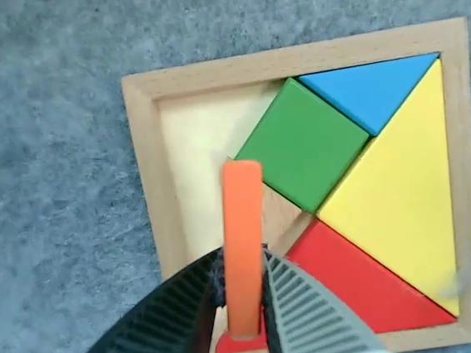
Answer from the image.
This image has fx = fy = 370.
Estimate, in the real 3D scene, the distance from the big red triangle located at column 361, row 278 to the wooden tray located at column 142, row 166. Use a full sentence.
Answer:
Between the big red triangle located at column 361, row 278 and the wooden tray, the distance is 9.3 centimetres.
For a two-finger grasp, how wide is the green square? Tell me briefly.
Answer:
For the green square, the width is 3.6 centimetres.
